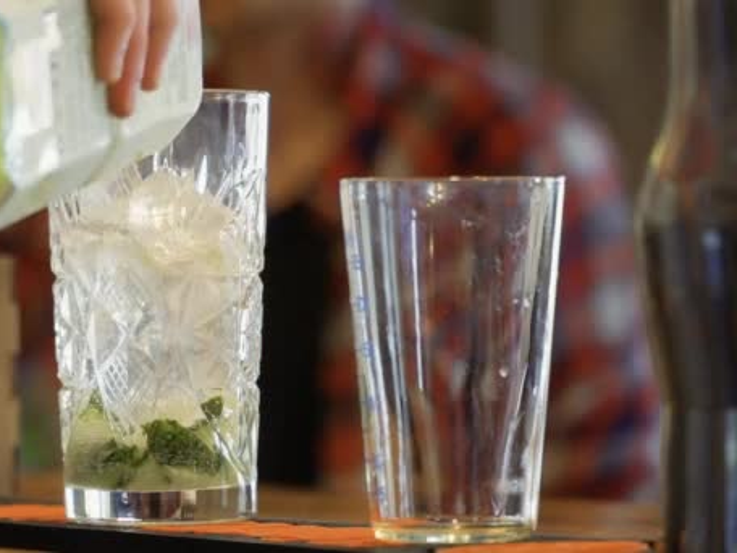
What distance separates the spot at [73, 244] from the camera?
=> 123.1 cm.
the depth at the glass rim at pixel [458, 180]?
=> 112.3 cm.
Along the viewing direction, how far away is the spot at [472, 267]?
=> 112.0 cm.
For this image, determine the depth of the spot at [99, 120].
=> 108.5 cm.
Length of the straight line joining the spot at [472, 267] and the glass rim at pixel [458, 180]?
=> 3.5 cm.
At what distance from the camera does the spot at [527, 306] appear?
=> 113.3 cm.
